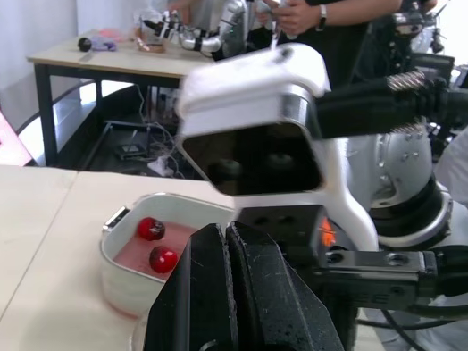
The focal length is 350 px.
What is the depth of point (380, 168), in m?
0.21
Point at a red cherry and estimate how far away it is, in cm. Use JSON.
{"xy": [163, 259], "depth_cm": 36.6}
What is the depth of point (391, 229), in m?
0.25
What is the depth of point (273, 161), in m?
0.12
